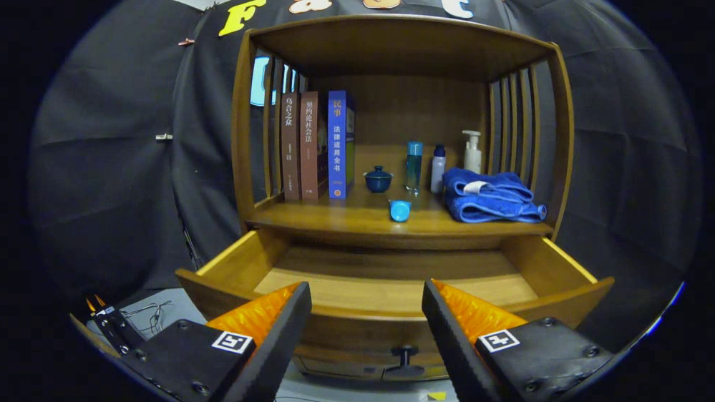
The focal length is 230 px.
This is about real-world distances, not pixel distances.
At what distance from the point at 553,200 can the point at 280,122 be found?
549 millimetres

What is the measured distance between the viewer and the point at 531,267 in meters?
0.31

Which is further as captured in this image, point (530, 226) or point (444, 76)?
point (444, 76)

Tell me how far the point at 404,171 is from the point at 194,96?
117.0 cm

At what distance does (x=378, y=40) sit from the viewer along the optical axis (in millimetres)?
331

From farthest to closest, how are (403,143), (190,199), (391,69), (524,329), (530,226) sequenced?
(190,199), (403,143), (391,69), (530,226), (524,329)

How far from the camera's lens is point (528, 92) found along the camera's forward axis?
1.175ft

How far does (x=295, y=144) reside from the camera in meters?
0.46

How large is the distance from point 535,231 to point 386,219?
0.26 m

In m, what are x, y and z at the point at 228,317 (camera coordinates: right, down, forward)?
(-0.066, 0.069, 0.092)

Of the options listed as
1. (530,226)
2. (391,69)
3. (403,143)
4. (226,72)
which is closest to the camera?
(530,226)

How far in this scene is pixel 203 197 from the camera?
3.472 feet

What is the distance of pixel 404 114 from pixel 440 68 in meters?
0.18

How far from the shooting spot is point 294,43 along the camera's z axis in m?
0.33

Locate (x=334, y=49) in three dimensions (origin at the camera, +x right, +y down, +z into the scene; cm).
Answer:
(-5.1, -35.0, 37.9)

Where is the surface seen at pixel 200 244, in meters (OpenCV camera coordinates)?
(-0.872, 0.281, 1.072)

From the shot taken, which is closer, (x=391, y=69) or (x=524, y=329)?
(x=524, y=329)

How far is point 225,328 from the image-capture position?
0.08m

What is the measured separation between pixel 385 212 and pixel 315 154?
20.5cm

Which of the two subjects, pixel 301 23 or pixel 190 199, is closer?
pixel 301 23

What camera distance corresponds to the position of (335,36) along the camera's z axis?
0.31 m

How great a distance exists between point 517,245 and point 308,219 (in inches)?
15.45

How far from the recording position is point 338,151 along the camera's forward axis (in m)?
0.49
